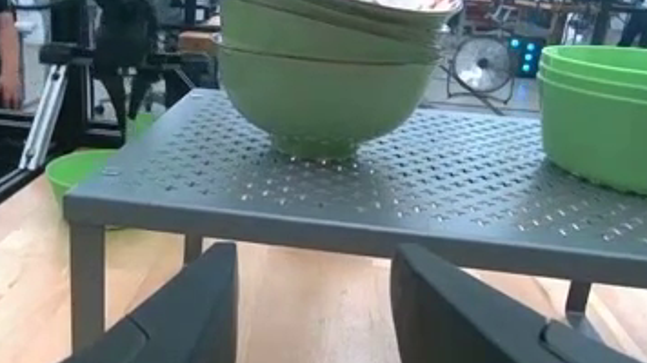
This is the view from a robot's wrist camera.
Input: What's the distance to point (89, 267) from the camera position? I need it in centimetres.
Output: 24.3
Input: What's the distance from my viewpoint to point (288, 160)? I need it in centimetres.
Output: 30.5
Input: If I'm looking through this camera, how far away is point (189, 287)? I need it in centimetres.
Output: 8.3
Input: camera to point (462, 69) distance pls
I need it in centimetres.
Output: 350.4
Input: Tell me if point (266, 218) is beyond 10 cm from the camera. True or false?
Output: true
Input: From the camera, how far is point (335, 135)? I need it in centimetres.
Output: 30.3
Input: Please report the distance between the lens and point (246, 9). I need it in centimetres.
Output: 28.0
